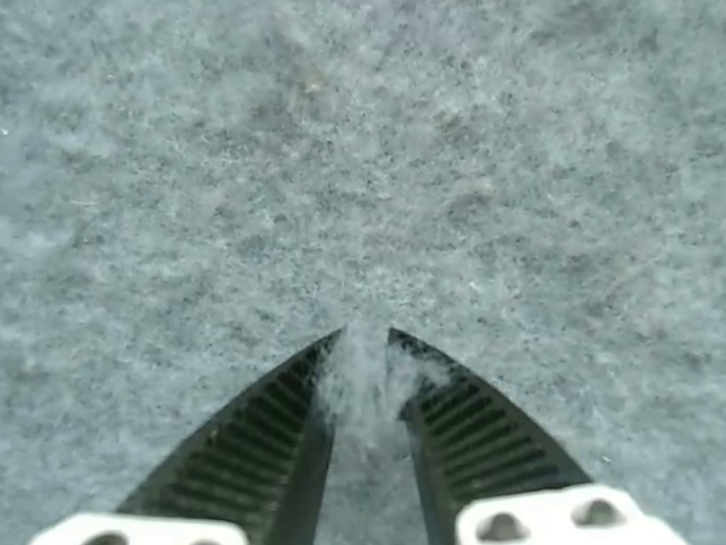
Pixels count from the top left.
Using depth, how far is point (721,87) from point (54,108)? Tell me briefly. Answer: Roughly 15.4 cm in a straight line.
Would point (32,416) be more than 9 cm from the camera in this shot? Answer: yes
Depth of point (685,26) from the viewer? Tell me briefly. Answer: 13.4 cm, roughly.
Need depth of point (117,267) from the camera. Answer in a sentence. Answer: It's roughly 13.9 cm from the lens.
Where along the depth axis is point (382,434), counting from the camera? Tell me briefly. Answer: Roughly 12.8 cm.
